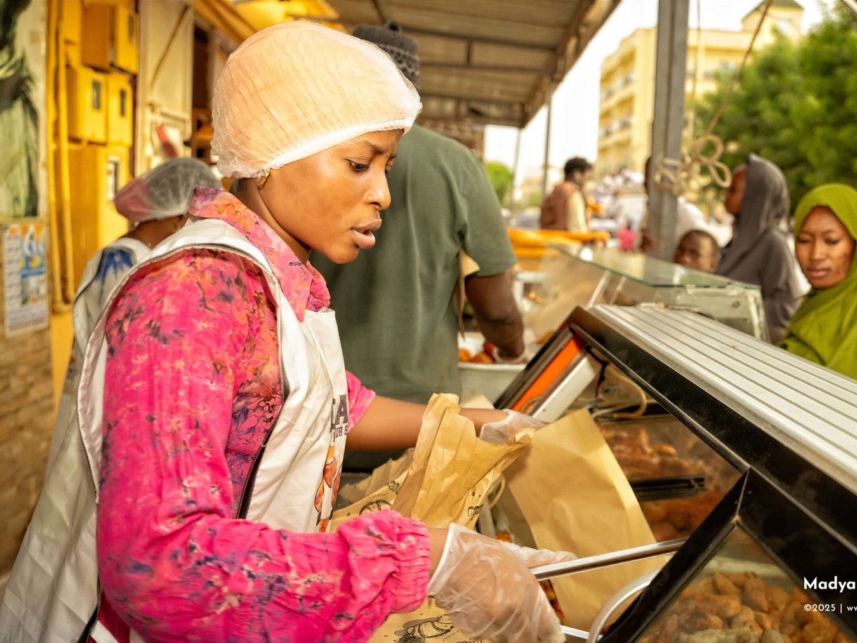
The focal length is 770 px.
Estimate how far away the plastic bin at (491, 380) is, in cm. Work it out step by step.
Edge pixels: (458, 365), (524, 367)
Physical size ~ 28.2 cm
Size in pixels = sqrt((524 - 458)**2 + (367 - 365)**2) = 66 px
Distance from the camera = focal length * physical size / size in pixels = 770 * 28.2 / 66 = 329.0 cm
